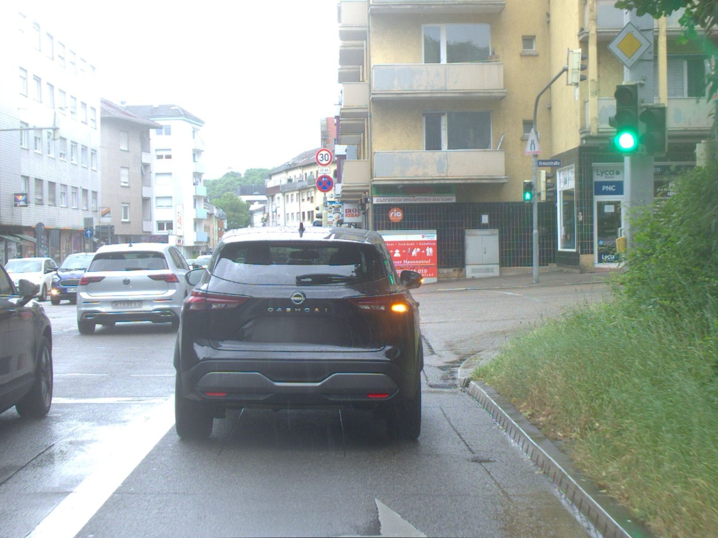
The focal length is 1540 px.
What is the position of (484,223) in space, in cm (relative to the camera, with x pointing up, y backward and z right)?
(154, -5232, 426)

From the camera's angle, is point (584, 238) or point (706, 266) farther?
point (584, 238)

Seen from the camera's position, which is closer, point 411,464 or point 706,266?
point 411,464

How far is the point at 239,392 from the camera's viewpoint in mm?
10494

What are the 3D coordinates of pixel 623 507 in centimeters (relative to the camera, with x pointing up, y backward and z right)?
(-127, -825, 142)

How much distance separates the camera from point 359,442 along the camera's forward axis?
10.6m

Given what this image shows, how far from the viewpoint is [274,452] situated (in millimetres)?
10543

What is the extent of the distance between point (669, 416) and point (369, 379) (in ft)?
8.81

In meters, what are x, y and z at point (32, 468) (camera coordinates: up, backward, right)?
(-1.32, -10.16, -2.16)

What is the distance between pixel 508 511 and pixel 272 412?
97.1 inches

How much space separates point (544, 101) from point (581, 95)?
420 centimetres

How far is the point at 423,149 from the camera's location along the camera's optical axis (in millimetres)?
50964

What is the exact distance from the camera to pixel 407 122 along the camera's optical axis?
171ft

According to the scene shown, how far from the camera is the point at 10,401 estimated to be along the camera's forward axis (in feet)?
35.5

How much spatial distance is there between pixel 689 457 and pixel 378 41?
2160 inches

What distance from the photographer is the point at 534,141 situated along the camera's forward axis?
171ft

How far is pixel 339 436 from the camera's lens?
10.5m

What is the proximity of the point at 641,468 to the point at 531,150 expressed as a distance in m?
44.1

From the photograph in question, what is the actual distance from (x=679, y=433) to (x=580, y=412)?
10.0 feet

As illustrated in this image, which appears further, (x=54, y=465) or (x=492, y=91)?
(x=492, y=91)

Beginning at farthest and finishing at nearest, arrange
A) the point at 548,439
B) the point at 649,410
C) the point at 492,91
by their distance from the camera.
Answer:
the point at 492,91, the point at 548,439, the point at 649,410

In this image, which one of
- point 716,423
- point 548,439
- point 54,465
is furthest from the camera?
point 548,439

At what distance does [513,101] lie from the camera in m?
52.2
